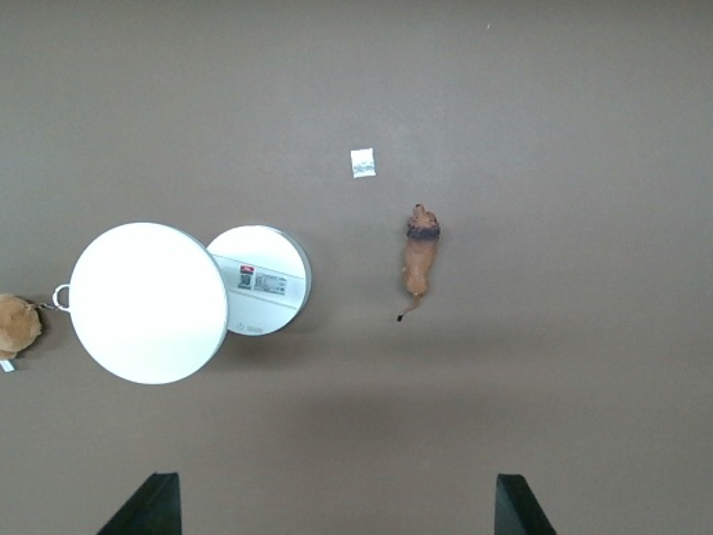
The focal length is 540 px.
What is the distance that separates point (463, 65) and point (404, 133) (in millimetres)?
94

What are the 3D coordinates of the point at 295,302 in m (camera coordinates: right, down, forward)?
(-0.066, 0.037, 0.578)

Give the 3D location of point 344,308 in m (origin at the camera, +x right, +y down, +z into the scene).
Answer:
(-0.013, 0.047, 0.600)

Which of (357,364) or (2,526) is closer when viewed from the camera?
(357,364)

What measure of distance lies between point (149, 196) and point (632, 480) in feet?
2.08

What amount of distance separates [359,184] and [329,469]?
0.33 m

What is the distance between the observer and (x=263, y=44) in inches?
22.93

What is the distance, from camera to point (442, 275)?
1.936ft

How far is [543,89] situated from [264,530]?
591mm

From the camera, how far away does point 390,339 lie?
23.60 inches

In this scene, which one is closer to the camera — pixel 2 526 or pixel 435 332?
pixel 435 332

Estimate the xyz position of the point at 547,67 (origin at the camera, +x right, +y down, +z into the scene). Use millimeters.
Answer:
(203, -212, 565)

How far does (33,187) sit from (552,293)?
591 mm

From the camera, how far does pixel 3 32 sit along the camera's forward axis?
1.966ft

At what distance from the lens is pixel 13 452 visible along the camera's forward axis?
639 millimetres

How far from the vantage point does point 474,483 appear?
60.6 cm

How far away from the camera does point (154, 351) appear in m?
0.39

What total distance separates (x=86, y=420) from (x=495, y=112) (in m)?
0.58

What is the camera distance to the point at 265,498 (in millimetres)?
623

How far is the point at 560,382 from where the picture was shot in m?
0.59
